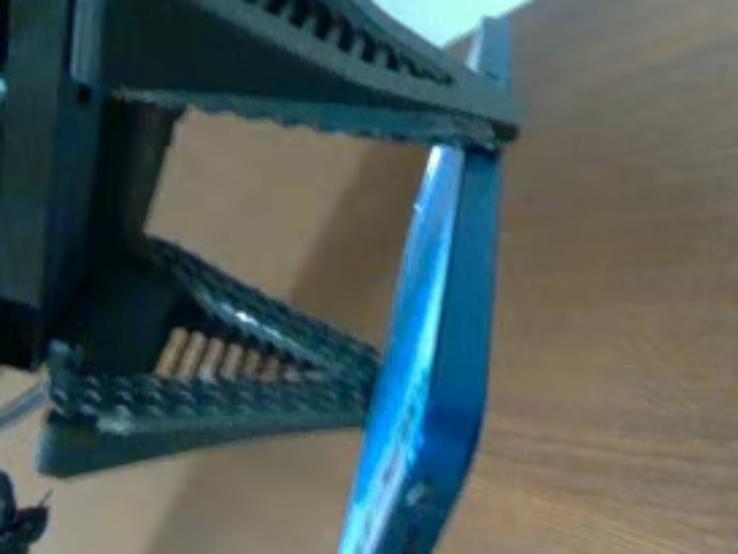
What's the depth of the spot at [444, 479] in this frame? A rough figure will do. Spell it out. eleven centimetres
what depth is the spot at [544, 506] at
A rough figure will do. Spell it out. forty-one centimetres
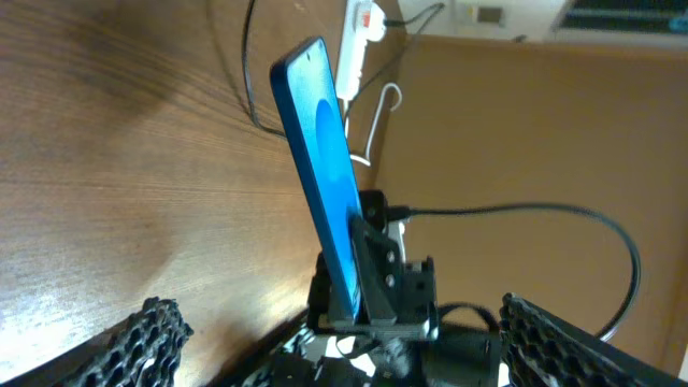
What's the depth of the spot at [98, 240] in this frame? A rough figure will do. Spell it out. twenty-five centimetres
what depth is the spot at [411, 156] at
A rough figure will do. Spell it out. one hundred three centimetres
